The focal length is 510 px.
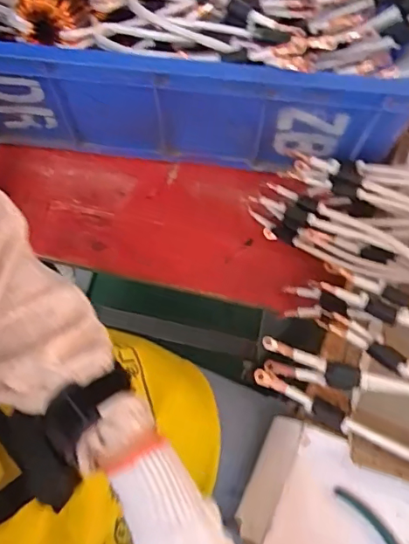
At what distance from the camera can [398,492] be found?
498 mm

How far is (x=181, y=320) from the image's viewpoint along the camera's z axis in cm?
109.3

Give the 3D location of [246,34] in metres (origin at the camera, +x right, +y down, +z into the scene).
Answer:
(0.046, -0.257, 0.529)

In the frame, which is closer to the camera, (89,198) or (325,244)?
(325,244)

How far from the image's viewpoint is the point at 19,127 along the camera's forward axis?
2.155ft

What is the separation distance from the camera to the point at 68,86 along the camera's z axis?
54.6 cm

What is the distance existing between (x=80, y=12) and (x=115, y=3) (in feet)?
0.145

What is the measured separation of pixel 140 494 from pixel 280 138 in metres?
0.440

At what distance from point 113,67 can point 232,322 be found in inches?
26.94

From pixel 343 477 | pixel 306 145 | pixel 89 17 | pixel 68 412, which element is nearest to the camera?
pixel 68 412

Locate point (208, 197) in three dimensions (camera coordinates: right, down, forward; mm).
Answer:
(4, -100, 665)

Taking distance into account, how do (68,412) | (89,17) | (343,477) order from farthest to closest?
(89,17) > (343,477) > (68,412)

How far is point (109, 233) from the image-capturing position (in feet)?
2.122

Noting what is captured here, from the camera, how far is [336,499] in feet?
1.617

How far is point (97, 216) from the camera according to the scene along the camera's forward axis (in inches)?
25.74

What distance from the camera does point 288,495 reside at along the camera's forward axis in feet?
1.616

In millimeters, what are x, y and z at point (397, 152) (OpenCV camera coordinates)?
(251, -158, 664)

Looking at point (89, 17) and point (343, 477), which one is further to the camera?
point (89, 17)

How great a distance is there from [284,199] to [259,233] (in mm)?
63

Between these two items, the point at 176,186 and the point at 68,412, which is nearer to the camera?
the point at 68,412

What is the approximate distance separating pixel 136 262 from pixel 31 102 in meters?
0.239

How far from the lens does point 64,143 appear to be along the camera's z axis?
0.676 m

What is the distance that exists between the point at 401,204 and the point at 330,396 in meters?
0.221
